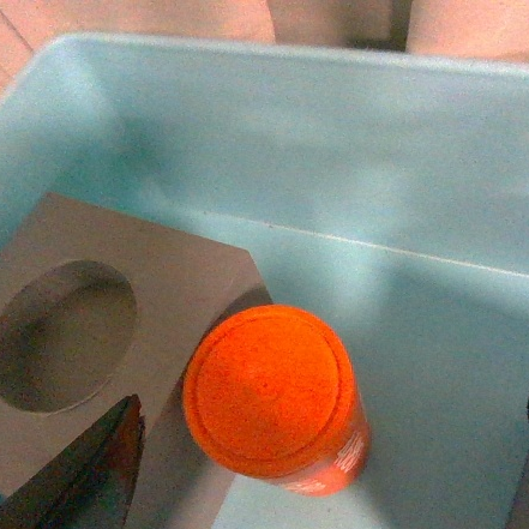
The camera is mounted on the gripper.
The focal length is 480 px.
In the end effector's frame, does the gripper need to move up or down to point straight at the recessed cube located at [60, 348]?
down

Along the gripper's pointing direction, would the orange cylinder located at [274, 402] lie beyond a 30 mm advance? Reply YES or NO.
NO

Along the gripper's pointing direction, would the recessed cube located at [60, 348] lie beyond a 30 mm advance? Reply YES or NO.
YES

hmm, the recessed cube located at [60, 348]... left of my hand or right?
left

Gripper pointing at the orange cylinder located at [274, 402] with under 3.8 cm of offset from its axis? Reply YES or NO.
YES

